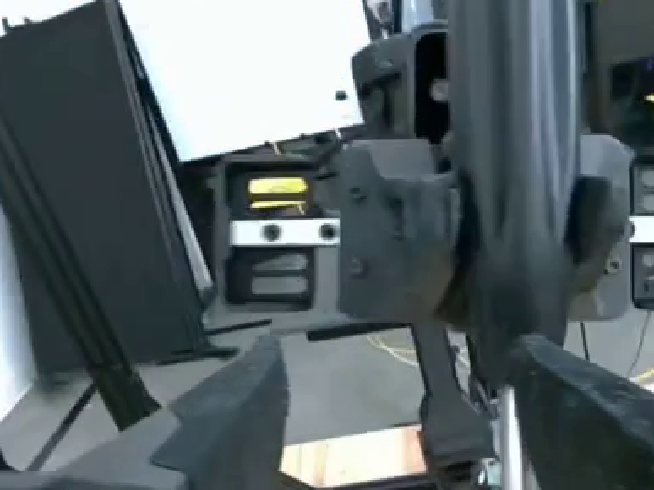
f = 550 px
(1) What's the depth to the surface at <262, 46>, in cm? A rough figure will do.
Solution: Roughly 275 centimeters
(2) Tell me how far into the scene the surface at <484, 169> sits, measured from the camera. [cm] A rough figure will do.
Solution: Roughly 12 centimeters
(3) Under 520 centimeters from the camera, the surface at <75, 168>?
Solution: Yes
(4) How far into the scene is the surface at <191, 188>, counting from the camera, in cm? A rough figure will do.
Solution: Roughly 325 centimeters
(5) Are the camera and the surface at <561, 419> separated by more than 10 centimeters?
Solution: No
